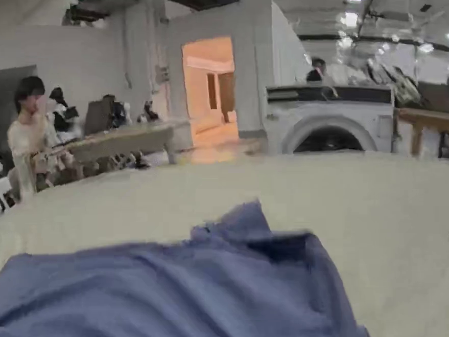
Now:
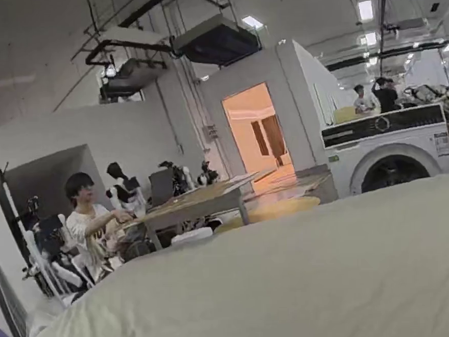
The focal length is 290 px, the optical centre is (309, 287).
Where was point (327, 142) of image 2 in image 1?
[270, 100]
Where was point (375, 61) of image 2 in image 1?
[349, 42]
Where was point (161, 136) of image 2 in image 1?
[112, 69]
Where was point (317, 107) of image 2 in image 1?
[277, 73]
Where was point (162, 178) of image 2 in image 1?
[99, 108]
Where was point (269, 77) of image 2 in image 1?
[237, 32]
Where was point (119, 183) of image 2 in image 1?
[58, 110]
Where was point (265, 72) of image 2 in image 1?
[235, 27]
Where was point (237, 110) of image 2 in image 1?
[196, 58]
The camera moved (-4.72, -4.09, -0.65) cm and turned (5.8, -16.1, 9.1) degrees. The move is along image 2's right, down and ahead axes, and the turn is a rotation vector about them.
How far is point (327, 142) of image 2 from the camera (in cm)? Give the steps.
Match in image 1: (270, 100)
Lens distortion: too large to triangulate
Estimated depth ~ 124.6 cm
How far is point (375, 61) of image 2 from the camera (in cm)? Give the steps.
Match in image 1: (349, 42)
Lens distortion: too large to triangulate
Estimated depth ~ 594.6 cm
